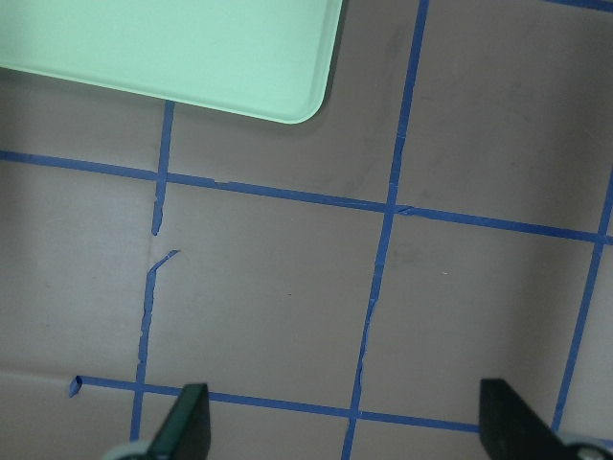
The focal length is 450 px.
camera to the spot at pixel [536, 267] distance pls 0.483 meters
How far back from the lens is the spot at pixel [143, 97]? 0.453 meters
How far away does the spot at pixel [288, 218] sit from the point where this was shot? 0.470 meters
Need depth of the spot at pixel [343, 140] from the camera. 0.463 meters
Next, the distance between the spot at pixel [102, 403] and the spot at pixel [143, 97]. 0.332 meters
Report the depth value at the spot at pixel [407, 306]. 0.484 meters
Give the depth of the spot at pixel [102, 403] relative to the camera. 0.485 meters
